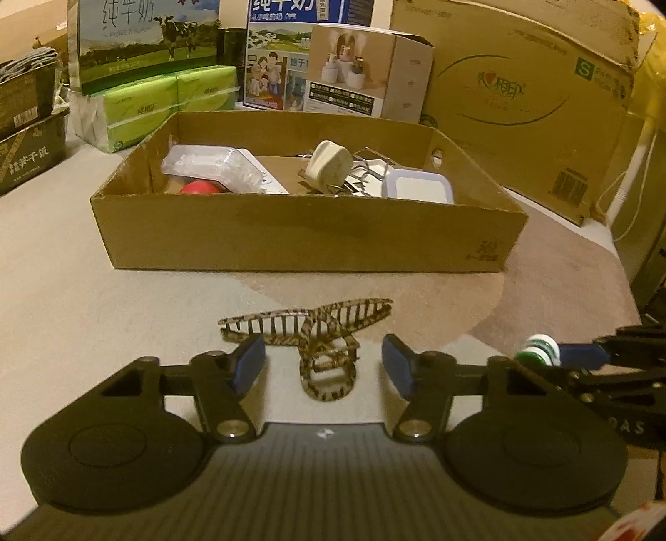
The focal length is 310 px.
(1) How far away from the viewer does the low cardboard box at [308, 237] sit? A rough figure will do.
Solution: ~202 mm.
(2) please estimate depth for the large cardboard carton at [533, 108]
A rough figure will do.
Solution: ~330 mm.
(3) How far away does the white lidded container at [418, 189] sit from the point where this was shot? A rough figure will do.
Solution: ~245 mm.
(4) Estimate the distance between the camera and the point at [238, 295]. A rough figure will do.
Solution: ~202 mm.
